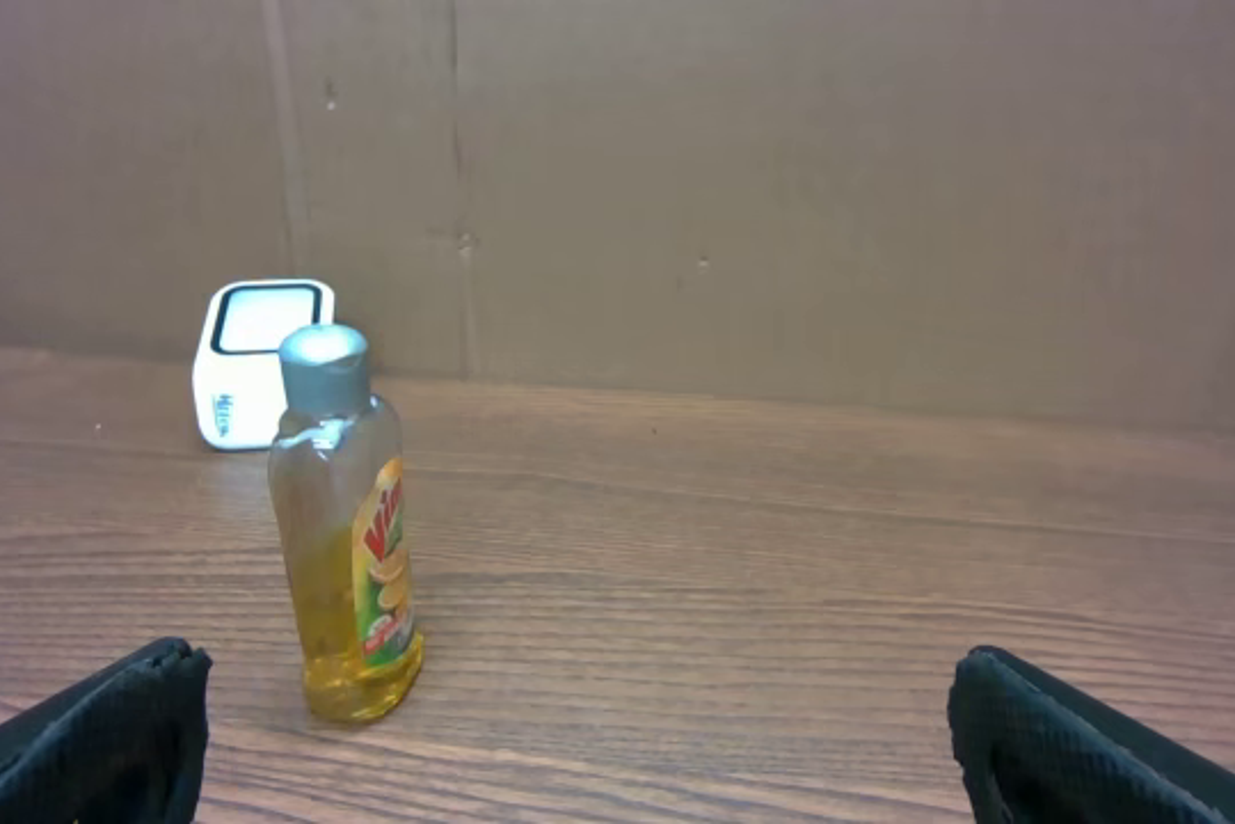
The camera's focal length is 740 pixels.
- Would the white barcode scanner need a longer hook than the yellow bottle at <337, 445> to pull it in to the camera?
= yes
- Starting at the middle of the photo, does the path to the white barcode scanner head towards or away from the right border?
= away from
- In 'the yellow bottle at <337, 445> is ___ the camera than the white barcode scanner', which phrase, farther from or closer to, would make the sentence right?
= closer to
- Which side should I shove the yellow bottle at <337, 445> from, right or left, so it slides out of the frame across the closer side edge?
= right
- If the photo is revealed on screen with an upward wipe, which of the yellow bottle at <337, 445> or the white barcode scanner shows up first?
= the yellow bottle
